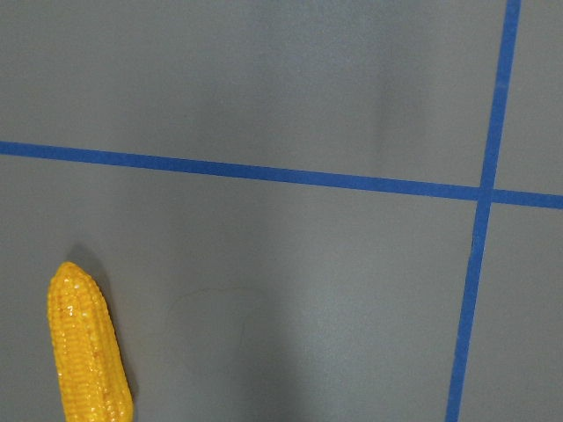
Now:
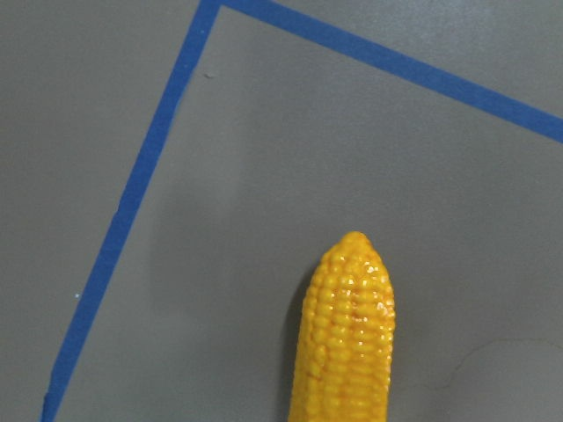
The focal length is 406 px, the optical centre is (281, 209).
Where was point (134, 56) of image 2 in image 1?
out of view
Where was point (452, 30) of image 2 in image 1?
[99, 125]
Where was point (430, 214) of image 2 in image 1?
[124, 234]
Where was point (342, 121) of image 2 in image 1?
[57, 196]
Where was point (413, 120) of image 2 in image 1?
[95, 184]
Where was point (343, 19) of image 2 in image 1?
[37, 138]
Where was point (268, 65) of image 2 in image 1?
[5, 177]
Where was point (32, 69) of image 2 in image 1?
out of view
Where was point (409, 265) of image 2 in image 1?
[123, 268]
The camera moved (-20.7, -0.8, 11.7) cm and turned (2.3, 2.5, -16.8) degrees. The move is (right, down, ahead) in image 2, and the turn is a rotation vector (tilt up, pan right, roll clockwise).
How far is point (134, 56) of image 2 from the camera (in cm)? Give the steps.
Match in image 1: out of view, so can't triangulate
Depth by eye ≈ 19.2 cm
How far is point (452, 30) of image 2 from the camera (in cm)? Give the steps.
Match in image 1: (99, 125)
Lens distortion: small
Without the rotation = (99, 125) rotated by (-2.3, -2.5, 16.8) degrees = (110, 88)
Shift in x = 110 − 452 = -342 px
Pixels from centre = 110 − 281 = -171 px
Depth = (focal length × move right − pixels from centre × move ahead) / shift = (406 × (-20.7) − (-171) × 11.7) / (-342) = (-8404.2 − (-2000.7)) / (-342) = -6403.5 / (-342) = 18.7 cm
